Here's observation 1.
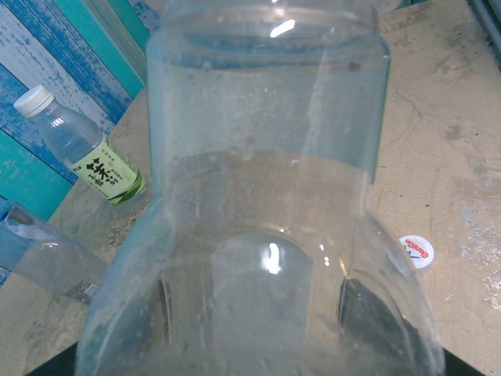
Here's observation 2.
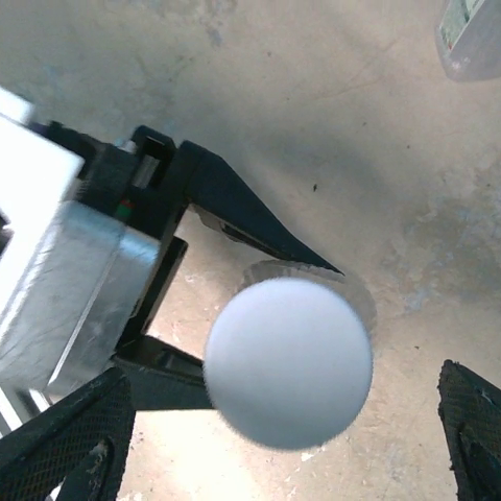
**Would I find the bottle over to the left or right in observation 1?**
left

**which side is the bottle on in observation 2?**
right

